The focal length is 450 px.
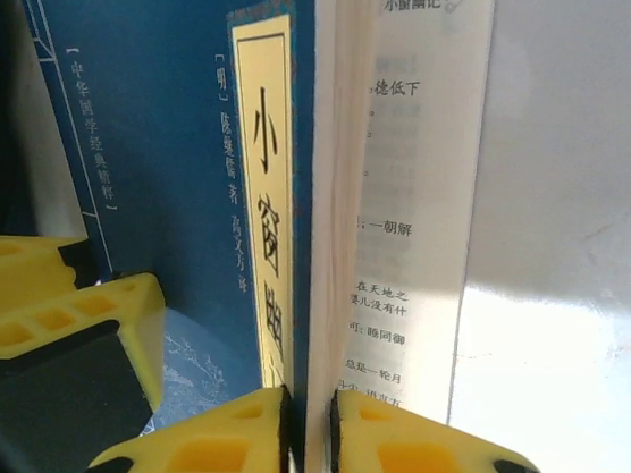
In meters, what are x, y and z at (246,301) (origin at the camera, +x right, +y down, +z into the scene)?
(-0.019, 0.018, 0.122)

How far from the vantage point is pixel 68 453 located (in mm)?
105

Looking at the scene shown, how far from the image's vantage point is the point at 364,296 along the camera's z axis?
12.4cm

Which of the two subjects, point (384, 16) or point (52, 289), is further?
point (52, 289)

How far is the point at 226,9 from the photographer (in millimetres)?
92

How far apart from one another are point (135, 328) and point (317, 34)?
88mm

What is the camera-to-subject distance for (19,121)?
0.528 ft

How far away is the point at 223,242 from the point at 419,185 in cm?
5.3

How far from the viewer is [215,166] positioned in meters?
0.11

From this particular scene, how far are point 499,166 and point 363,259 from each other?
0.04 meters

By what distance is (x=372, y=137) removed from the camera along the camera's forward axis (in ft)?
0.35

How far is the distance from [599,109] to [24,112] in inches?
6.88

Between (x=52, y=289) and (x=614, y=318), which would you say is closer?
(x=614, y=318)

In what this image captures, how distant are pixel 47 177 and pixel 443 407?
0.16 m

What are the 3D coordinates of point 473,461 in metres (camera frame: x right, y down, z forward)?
(0.022, 0.032, 0.062)

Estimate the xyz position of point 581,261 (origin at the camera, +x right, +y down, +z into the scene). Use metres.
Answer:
(0.057, 0.005, 0.095)

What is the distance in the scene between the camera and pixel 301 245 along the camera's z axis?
80 millimetres

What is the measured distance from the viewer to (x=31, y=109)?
0.15 meters

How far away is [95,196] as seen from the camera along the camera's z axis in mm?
147

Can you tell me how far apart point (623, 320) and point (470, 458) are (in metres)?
0.06

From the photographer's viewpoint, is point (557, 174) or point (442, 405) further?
point (442, 405)
